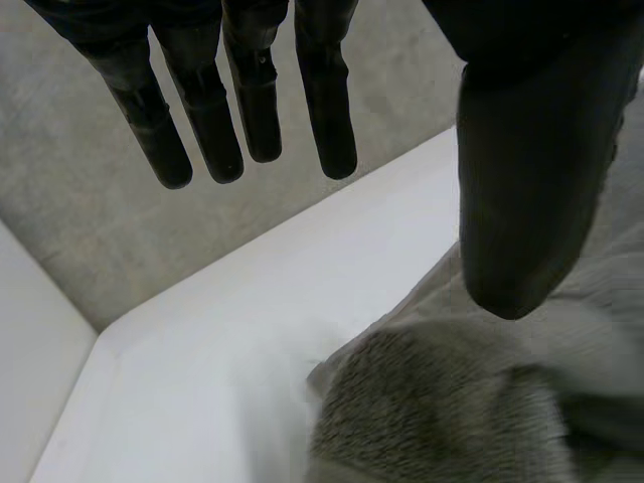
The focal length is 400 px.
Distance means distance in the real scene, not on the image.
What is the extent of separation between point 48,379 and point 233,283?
245mm

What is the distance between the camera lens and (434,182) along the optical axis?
54.8 cm

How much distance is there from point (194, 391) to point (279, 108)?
1.483 ft

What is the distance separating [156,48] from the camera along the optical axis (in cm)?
56.5

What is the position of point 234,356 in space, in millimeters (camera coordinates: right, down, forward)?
(-88, 112, 396)

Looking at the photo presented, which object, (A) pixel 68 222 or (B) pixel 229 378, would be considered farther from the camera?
(A) pixel 68 222

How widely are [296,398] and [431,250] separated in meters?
0.199

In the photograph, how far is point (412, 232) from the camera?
1.489 feet

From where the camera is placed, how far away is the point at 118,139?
1.902 feet

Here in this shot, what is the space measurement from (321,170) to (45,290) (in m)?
0.459

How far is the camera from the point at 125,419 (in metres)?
0.388

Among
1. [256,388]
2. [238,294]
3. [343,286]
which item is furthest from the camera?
[238,294]

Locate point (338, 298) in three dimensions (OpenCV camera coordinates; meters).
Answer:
(0.016, 0.055, 0.404)

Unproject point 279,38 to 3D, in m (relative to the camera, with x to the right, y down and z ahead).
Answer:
(-0.068, -0.321, 0.611)

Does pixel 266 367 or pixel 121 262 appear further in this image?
pixel 121 262

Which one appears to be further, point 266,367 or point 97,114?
point 97,114

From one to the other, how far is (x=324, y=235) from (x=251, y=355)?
220mm

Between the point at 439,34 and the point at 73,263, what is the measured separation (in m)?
0.716

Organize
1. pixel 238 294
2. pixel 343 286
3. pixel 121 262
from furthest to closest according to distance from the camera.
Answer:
pixel 121 262 → pixel 238 294 → pixel 343 286

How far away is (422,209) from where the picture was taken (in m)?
0.493

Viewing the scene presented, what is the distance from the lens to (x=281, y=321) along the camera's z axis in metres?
0.415

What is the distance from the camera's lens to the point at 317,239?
0.556m

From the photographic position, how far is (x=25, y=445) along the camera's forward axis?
1.280 feet
